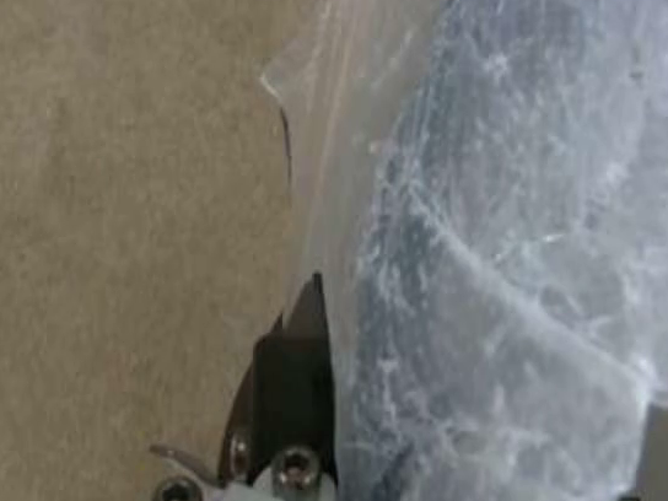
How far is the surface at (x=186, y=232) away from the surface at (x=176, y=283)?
32 millimeters

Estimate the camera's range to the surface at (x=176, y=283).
422 millimeters

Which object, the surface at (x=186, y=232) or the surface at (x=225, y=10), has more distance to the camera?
the surface at (x=225, y=10)

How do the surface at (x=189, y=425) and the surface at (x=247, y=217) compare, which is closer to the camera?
the surface at (x=189, y=425)

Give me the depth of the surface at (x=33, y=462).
359 millimeters

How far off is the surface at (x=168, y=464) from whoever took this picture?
377 millimeters

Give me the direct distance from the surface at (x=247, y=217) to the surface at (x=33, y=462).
196 millimeters

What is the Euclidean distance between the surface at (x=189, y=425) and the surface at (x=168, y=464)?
24 millimeters

